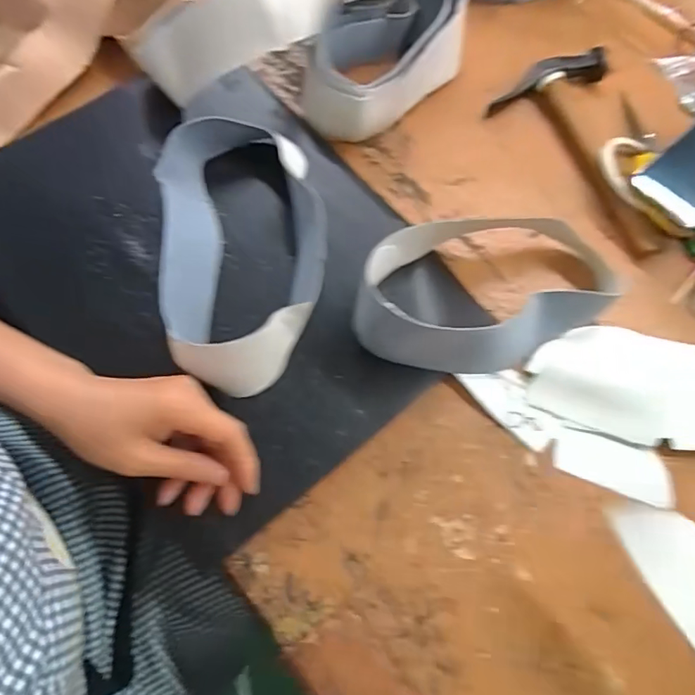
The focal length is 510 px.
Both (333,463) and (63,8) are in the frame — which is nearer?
(333,463)

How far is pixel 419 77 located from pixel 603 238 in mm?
241

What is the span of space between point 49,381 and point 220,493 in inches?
5.39

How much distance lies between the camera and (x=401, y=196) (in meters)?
0.503

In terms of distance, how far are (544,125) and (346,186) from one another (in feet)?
0.780

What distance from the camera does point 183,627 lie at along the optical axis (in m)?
0.439

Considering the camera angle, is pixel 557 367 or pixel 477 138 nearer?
pixel 557 367

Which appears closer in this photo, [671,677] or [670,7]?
[671,677]

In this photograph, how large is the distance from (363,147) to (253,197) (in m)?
0.130

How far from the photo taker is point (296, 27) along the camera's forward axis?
17.49 inches

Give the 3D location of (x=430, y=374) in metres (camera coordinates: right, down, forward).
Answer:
(0.068, 0.022, 0.419)

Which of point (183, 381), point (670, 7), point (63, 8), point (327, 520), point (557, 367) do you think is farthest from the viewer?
point (670, 7)

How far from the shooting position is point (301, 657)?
1.175ft

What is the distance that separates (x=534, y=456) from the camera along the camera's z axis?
425 mm

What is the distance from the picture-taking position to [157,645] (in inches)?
16.74

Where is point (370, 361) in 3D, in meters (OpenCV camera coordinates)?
(0.019, 0.011, 0.421)

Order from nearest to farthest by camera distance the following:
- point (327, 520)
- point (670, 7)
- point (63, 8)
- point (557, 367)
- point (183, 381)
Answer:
point (183, 381)
point (327, 520)
point (557, 367)
point (63, 8)
point (670, 7)

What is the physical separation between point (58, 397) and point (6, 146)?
28.3 centimetres

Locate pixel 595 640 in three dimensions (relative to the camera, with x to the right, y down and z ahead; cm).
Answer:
(18.6, 22.0, 38.0)

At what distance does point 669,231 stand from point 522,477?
0.283 metres

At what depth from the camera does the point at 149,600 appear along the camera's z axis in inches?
17.10

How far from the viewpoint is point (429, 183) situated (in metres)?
0.510

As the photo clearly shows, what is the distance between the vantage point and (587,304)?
443 millimetres
